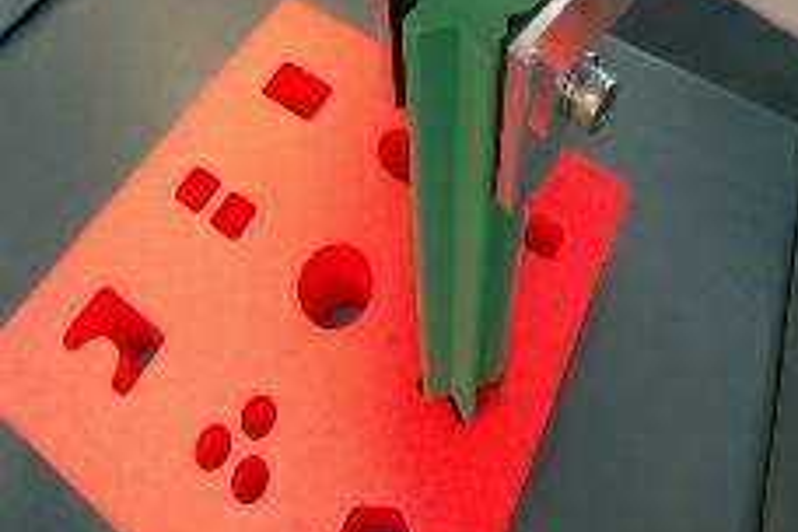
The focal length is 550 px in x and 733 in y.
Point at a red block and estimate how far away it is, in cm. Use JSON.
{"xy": [225, 365], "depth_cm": 23.9}
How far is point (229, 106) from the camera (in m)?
0.301
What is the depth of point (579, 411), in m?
0.287
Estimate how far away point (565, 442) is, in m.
0.280
